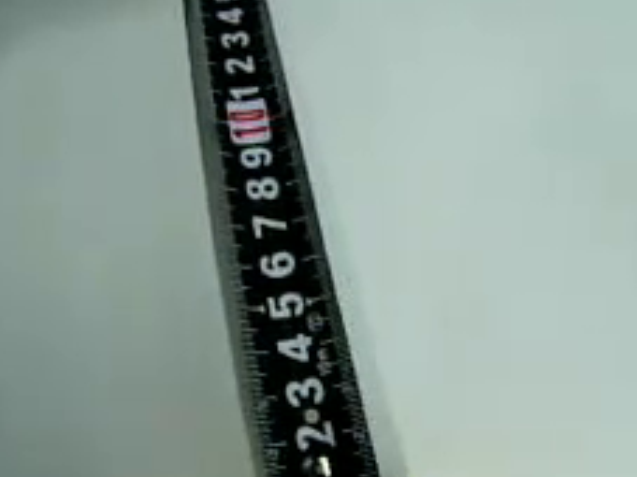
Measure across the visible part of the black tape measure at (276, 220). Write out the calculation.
Real span ≈ 2.3 cm
Edges: (217, 235), (312, 212)
Span in pixels = √((312 − 217)² + (235 − 212)²) = 98 px
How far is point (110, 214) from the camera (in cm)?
15.9
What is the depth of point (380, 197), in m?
0.156
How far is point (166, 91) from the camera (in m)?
0.174
